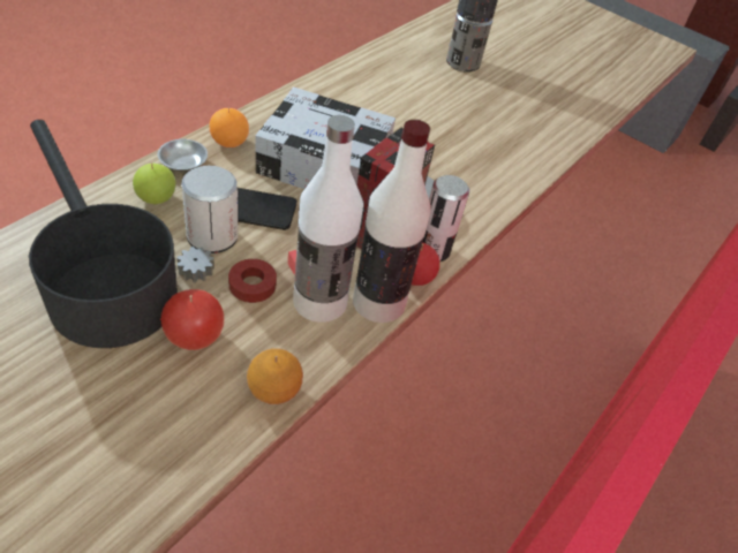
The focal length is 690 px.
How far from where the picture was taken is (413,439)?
1.885m

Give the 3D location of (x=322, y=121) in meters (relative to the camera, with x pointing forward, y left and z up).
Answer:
(1.119, 0.076, 0.253)

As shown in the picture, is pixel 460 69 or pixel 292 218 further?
pixel 460 69

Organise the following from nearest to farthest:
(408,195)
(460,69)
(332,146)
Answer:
(332,146) < (408,195) < (460,69)

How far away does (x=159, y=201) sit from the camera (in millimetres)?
1029

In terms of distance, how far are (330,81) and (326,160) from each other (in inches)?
24.64

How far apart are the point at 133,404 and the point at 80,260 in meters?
0.245

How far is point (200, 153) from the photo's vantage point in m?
1.129

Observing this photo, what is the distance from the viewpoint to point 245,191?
3.556ft

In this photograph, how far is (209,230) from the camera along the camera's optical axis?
95.8 cm

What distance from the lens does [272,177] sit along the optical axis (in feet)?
3.684

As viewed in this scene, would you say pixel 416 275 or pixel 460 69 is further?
pixel 460 69

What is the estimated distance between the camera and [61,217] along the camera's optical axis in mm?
880

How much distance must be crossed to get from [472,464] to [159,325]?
1.196 m

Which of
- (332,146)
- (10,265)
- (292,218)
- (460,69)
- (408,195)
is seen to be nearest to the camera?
(332,146)

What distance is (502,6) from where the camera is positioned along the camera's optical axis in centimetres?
165.6

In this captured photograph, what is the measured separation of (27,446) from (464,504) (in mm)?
1255

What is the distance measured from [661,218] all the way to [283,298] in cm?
214.4

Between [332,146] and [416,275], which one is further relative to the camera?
[416,275]

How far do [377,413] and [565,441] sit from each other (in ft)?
1.768

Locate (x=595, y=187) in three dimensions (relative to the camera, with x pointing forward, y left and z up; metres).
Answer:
(2.754, -0.909, 0.358)

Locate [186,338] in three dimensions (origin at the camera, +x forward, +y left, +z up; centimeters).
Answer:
(83.8, 22.3, -7.5)

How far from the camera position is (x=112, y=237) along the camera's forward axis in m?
0.946
